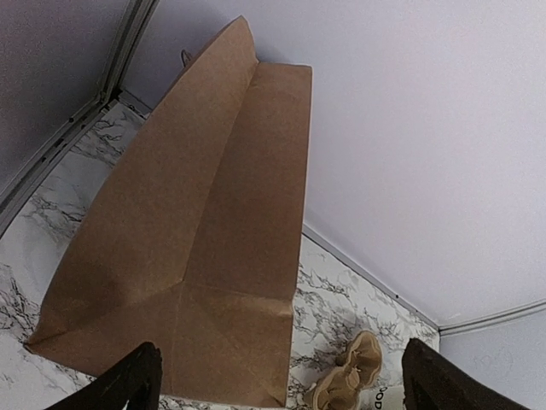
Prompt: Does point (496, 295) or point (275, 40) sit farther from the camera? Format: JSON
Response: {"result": "point (496, 295)"}

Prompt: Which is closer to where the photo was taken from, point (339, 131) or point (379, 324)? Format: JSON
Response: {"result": "point (339, 131)"}

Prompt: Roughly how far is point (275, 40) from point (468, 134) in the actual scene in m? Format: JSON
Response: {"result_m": 0.309}

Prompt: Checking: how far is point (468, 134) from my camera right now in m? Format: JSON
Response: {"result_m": 0.355}

